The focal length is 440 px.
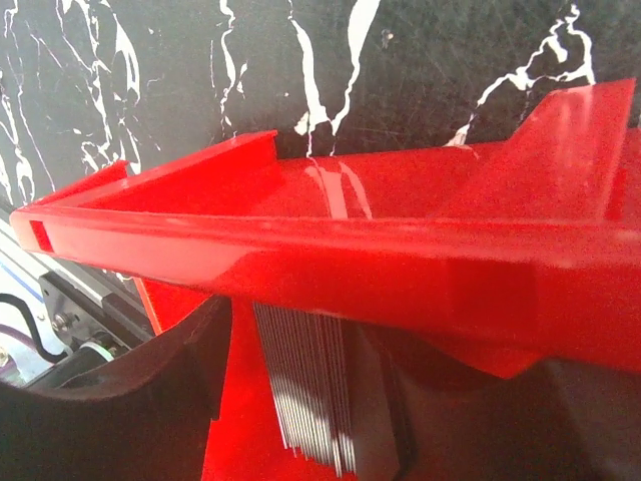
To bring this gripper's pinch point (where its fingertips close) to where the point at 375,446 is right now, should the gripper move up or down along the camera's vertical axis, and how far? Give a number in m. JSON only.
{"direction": "down", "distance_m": 0.023}

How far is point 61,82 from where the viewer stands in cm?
20.0

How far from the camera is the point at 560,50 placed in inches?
3.69

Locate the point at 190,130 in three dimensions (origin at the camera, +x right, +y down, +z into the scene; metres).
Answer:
(-0.050, -0.042, 0.164)

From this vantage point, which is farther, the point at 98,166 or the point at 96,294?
the point at 96,294

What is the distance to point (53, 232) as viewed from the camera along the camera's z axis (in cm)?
10.7

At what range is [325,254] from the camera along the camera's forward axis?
2.64 inches

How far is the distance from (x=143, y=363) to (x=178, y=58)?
11.4 centimetres

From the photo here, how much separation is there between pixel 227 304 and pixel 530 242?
10.2 centimetres

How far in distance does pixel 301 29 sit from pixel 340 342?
3.50 inches

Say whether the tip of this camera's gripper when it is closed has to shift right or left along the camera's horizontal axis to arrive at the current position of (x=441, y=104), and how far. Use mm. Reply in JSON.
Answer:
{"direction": "right", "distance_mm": 43}

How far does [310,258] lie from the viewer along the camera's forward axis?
6.9 centimetres

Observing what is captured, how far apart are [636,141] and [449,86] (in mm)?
41

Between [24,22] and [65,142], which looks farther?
[65,142]

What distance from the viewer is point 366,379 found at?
0.331ft

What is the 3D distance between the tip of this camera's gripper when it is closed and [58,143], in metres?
0.168

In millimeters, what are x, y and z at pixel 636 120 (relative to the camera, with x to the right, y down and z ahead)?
(64, -24, 92)

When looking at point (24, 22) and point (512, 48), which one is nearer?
point (512, 48)

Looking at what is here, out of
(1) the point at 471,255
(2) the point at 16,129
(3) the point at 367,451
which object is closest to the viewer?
(1) the point at 471,255

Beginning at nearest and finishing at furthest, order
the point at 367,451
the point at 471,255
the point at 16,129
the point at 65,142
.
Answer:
the point at 471,255
the point at 367,451
the point at 65,142
the point at 16,129

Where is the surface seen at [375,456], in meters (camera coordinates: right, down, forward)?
(0.012, 0.046, 0.094)

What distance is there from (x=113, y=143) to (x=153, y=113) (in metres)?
0.038

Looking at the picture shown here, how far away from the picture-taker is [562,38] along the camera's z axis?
93mm

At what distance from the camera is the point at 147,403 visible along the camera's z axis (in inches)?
2.41

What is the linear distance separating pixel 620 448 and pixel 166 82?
0.168 m

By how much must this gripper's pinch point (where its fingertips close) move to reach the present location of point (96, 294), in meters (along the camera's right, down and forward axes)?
(-0.140, 0.016, 0.136)

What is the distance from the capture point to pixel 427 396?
2.36 inches
